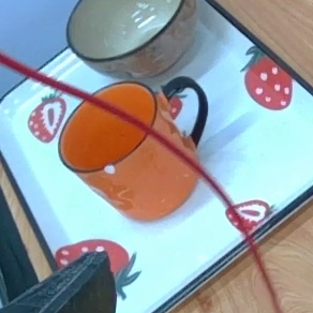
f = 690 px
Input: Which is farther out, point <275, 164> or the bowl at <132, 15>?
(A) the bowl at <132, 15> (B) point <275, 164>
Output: (A)
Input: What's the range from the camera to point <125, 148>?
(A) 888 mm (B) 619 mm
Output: (B)
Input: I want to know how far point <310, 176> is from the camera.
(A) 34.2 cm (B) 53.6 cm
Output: (B)
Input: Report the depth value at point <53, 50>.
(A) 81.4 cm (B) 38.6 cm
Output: (A)
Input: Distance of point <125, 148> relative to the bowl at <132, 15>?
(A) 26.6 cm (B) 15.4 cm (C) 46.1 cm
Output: (B)
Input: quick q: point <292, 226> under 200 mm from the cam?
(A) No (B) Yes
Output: (A)
